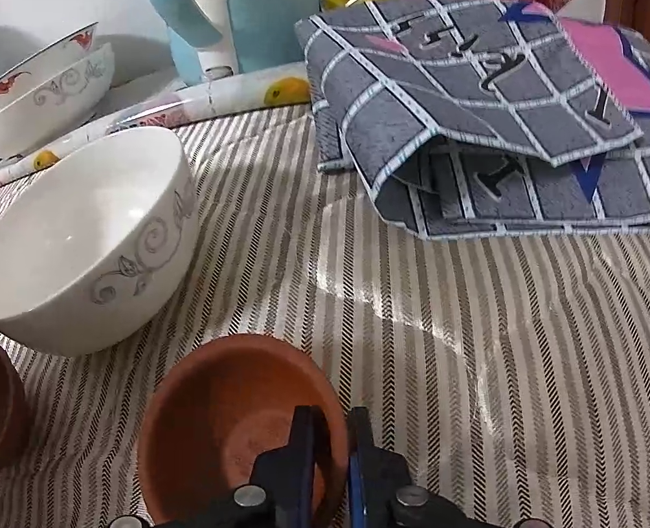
Operator: What's the camera depth reading for the point at 204,391 (centimeters)? Tell me briefly.
Robot: The depth is 12.5 centimetres.
Operator: Please determine whether the point at 564,420 is closer to the camera than the point at 363,189. Reply YES or NO.
Robot: YES
Operator: The point at 71,129 or the point at 278,270, which one's closer? Tell me briefly.
Robot: Should be the point at 278,270.
Operator: From this vantage point, how far off is the point at 453,61 (centimeters)? Tell me briefly.
Robot: That's 20.9 centimetres.
Operator: Depth reading at the point at 86,239 (centimeters)? Tell me briefly.
Robot: 19.6 centimetres.
